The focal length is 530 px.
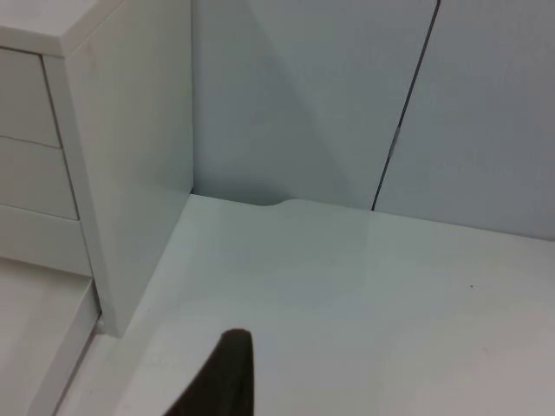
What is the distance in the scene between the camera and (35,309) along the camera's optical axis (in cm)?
56.1

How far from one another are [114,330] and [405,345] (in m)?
0.319

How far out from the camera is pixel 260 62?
0.615 meters

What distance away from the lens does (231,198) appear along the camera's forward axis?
77.0cm

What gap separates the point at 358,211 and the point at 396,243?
7.5 cm

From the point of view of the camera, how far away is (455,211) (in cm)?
73.6

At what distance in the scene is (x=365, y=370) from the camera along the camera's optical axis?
569mm

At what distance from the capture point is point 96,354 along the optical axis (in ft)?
1.806

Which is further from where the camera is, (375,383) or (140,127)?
(375,383)

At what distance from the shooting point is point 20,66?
0.347 metres

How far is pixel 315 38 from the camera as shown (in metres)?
0.587

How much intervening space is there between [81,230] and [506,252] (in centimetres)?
54.9

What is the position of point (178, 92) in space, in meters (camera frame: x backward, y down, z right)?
(-0.592, -0.146, -0.110)

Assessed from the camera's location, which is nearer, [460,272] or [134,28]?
[134,28]

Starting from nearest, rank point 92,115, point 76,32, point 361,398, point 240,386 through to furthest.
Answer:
1. point 240,386
2. point 76,32
3. point 92,115
4. point 361,398

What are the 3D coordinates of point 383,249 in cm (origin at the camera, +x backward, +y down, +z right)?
(-70.3, 3.4, 14.2)

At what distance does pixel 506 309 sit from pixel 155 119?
1.535ft
